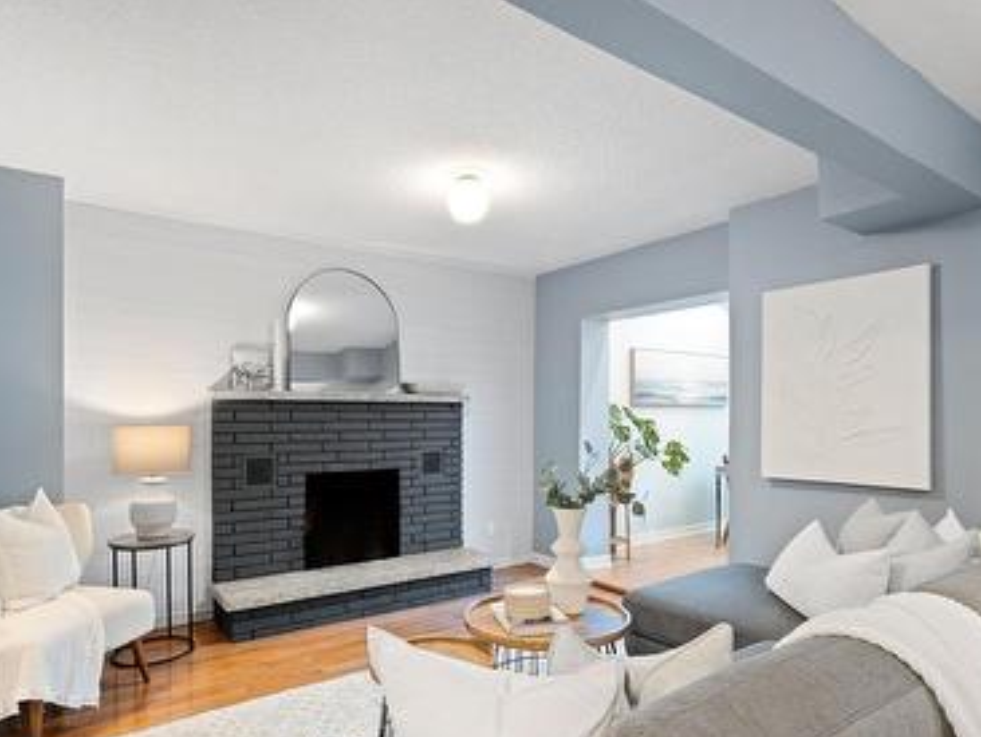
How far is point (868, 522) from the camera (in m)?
2.80
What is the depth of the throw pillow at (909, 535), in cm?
250.8
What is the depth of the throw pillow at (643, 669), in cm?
112.5
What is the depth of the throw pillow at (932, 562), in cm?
212.1
